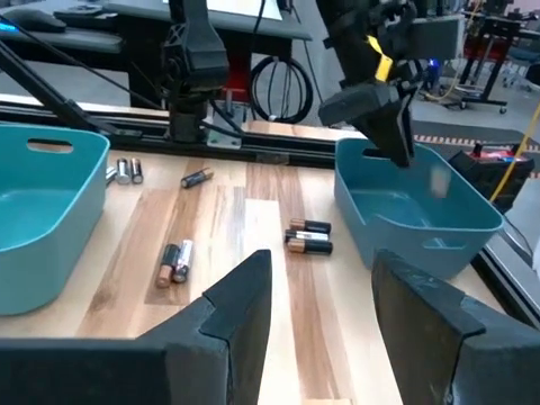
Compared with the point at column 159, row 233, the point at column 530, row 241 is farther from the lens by 1588 mm.
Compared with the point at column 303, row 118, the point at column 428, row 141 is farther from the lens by 1736 mm.
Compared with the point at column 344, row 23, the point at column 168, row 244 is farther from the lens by 52 mm.
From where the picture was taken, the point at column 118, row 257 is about 368 mm away.
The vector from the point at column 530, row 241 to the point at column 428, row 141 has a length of 1352 mm.
